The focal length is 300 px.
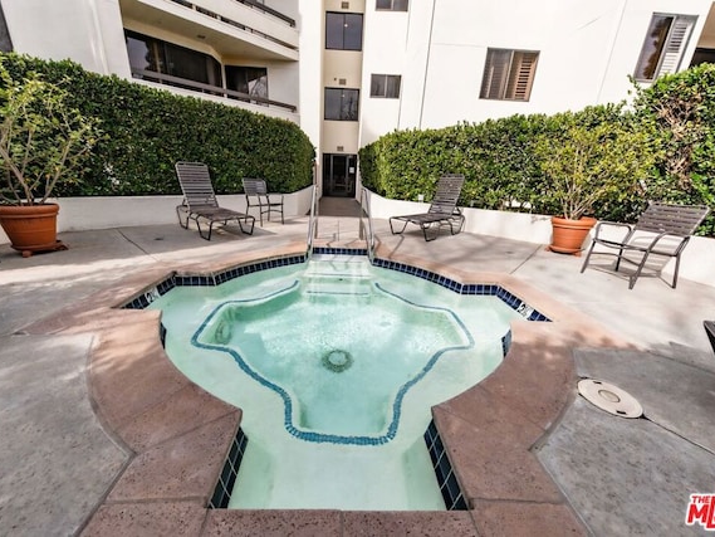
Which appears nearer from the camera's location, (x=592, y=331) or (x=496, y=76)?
(x=592, y=331)

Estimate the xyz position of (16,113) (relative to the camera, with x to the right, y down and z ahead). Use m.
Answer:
(-4.19, -1.90, 3.46)

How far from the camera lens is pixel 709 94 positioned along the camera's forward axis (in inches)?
166

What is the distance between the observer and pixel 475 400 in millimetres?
1711

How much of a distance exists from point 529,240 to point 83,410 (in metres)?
7.05

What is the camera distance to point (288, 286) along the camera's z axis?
423 centimetres

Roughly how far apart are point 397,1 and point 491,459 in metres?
15.7

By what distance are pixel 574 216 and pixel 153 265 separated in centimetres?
664

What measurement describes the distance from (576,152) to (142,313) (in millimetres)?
6414

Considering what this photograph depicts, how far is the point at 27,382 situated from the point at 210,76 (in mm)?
12769

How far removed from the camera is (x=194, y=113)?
20.7 ft

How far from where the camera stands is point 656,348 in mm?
2404

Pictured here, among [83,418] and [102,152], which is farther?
[102,152]

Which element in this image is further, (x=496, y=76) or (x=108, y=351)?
(x=496, y=76)

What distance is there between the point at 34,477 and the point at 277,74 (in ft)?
46.8

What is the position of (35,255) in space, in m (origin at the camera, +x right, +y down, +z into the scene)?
(-4.34, -0.17, 3.80)

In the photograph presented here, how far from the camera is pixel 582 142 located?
497cm

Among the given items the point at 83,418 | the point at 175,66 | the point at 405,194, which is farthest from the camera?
the point at 175,66

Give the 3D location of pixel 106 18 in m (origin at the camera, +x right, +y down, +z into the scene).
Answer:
(-5.93, -5.89, 6.72)

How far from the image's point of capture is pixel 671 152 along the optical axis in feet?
15.1

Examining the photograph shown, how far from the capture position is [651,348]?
94.5 inches

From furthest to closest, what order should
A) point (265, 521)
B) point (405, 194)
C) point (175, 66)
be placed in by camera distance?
point (175, 66) → point (405, 194) → point (265, 521)

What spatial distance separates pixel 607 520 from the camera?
3.80 ft
